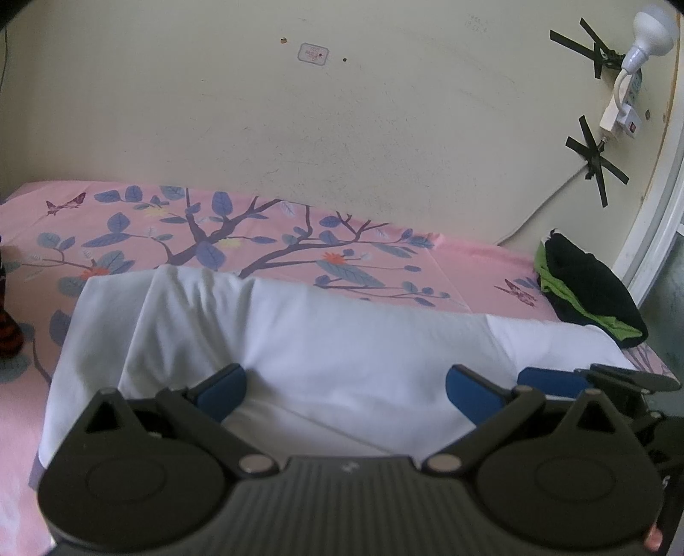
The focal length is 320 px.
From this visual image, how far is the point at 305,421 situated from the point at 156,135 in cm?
42.6

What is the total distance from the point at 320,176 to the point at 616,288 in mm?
511

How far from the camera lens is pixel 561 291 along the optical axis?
413mm

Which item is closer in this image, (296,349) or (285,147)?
(296,349)

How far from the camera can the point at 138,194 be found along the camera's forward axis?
0.36 m

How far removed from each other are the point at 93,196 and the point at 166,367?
0.38m

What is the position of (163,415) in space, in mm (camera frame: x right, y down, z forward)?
(-56, 35, 81)

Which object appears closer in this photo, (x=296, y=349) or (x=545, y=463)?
(x=545, y=463)

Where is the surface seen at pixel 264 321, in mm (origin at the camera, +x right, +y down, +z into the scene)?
(-46, 12, 171)

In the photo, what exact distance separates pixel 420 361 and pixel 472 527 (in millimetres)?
137

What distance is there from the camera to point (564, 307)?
15.57 inches

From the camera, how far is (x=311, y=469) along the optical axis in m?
0.06

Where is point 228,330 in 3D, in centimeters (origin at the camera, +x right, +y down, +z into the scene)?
(-6.5, 1.7, 16.5)

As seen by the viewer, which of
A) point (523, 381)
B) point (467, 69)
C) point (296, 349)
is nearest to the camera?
point (296, 349)

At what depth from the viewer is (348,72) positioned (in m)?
0.34

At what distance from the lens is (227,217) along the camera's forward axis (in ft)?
1.25

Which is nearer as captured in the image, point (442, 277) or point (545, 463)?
point (545, 463)

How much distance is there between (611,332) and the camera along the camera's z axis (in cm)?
36.0

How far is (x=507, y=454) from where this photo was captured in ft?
0.20

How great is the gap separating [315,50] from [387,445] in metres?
0.43

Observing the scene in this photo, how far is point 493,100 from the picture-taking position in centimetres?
37.4

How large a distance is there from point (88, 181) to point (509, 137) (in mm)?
663

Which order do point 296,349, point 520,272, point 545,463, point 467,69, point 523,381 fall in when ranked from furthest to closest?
point 520,272, point 467,69, point 523,381, point 296,349, point 545,463
